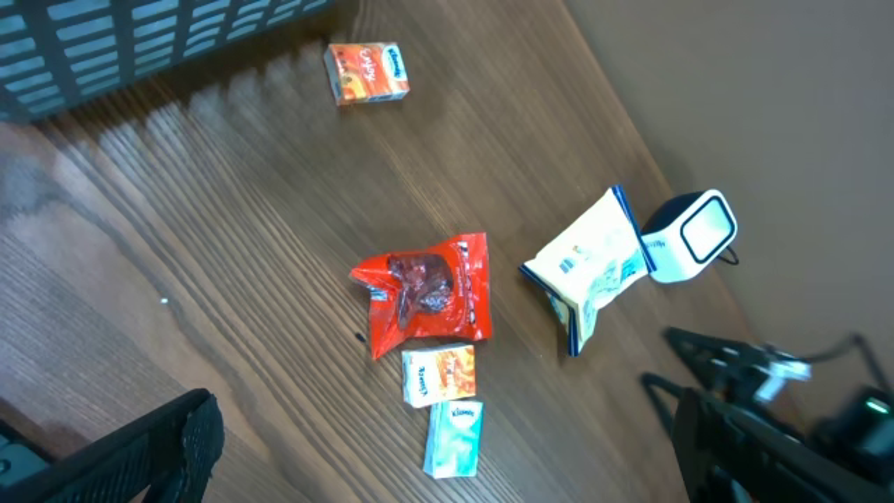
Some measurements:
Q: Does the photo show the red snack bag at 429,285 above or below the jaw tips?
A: Above
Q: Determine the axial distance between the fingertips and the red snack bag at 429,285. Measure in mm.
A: ~298 millimeters
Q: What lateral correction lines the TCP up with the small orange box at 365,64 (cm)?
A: 8.0 centimeters left
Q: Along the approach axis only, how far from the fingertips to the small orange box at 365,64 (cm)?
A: ~40.0 centimeters
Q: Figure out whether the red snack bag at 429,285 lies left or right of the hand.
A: Left
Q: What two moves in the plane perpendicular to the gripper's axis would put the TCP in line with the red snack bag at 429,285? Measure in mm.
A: 17 millimeters left and 143 millimeters down
